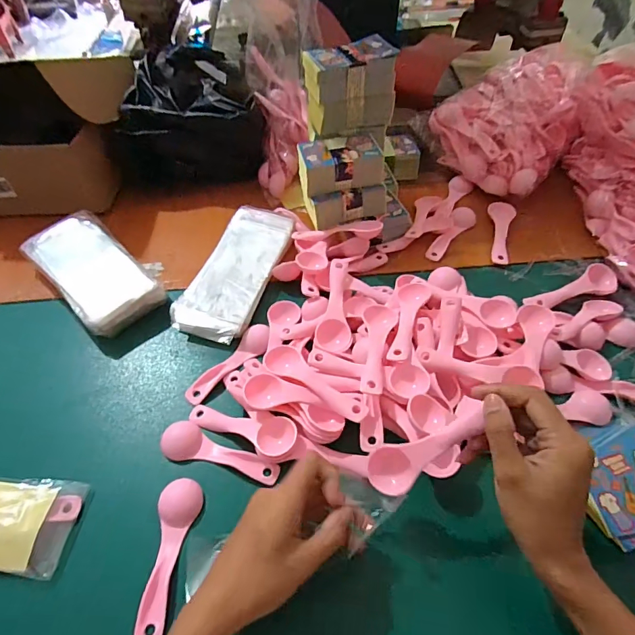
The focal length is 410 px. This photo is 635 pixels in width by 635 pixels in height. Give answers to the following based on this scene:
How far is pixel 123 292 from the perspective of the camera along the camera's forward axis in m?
0.454

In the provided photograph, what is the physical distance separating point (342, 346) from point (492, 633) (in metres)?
0.253

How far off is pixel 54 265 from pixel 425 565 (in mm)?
494

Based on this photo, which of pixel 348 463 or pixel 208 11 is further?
pixel 208 11

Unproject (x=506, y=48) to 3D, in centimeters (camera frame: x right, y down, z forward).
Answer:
(39.9, -56.9, 87.7)

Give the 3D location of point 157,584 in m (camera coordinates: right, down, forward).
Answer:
(-0.119, 0.200, 0.310)

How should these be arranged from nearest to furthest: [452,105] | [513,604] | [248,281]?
[513,604] < [248,281] < [452,105]

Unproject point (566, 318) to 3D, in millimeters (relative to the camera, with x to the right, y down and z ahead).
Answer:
(271, 1, 451)

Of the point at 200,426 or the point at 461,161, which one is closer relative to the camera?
the point at 200,426

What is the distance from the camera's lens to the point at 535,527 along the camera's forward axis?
0.257 m

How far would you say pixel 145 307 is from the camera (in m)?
0.465

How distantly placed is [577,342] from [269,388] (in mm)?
328

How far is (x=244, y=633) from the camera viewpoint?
301 mm

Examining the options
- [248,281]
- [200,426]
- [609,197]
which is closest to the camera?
[200,426]

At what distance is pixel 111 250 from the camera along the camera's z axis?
492 millimetres

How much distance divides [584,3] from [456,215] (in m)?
1.623

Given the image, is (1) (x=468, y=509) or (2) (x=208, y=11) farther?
(2) (x=208, y=11)

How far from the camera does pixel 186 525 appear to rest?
0.336m

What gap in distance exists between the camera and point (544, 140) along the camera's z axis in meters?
0.607

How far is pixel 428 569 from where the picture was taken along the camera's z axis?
0.326 m

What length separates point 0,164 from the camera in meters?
0.536

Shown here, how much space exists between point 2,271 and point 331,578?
532 millimetres

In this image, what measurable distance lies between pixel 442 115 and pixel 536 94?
142 mm
